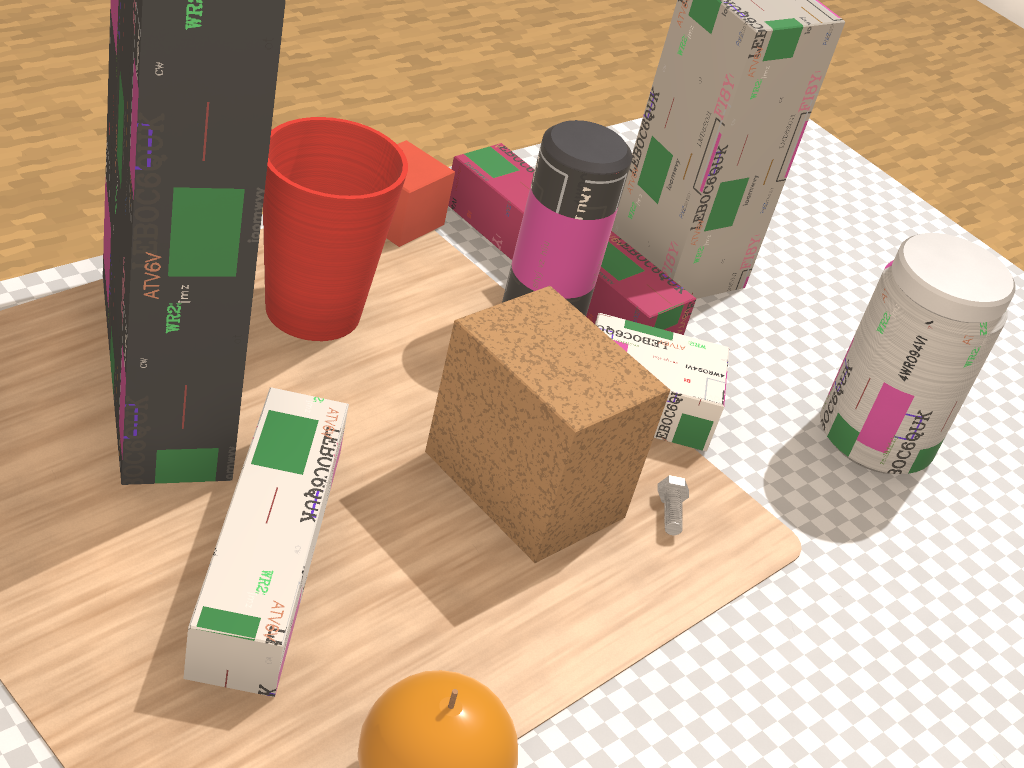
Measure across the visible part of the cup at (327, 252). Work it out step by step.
Real size ≈ 12.9 cm
Endpoints: (318, 340), (342, 119)
Size in the image = √((342 − 318)² + (340 − 119)²) = 222 px
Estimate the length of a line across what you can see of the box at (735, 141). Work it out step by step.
Real size ≈ 9.9 cm
Endpoints: (646, 108), (792, 162)
Size in the image = √((792 − 646)² + (162 − 108)²) = 156 px
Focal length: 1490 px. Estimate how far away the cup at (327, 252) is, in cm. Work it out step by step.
Depth = focal length × real size ÷ size in the image = 1490 × 12.9 ÷ 222 = 86.6 cm
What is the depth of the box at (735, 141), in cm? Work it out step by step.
Depth = focal length × real size ÷ size in the image = 1490 × 9.9 ÷ 156 = 94.6 cm
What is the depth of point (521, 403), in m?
0.744
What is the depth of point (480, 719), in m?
0.621
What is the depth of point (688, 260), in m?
0.960
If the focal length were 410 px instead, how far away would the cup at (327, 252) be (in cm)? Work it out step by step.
Depth = focal length × real size ÷ size in the image = 410 × 12.9 ÷ 222 = 23.8 cm
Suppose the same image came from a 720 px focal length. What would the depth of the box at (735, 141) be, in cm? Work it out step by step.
Depth = focal length × real size ÷ size in the image = 720 × 9.9 ÷ 156 = 45.7 cm
